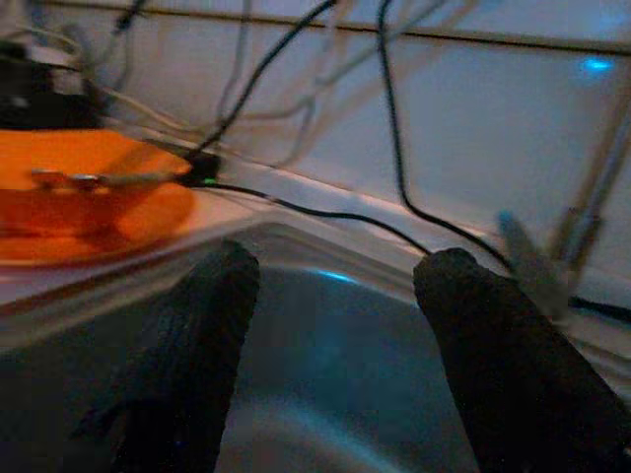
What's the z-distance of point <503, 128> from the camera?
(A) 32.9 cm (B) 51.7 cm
A
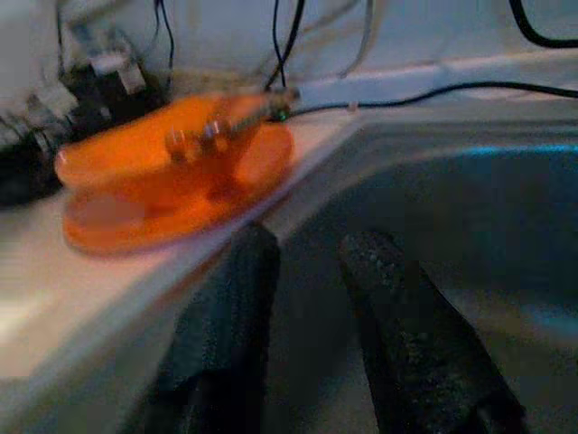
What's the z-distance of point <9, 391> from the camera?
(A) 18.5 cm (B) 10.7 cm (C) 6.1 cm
A
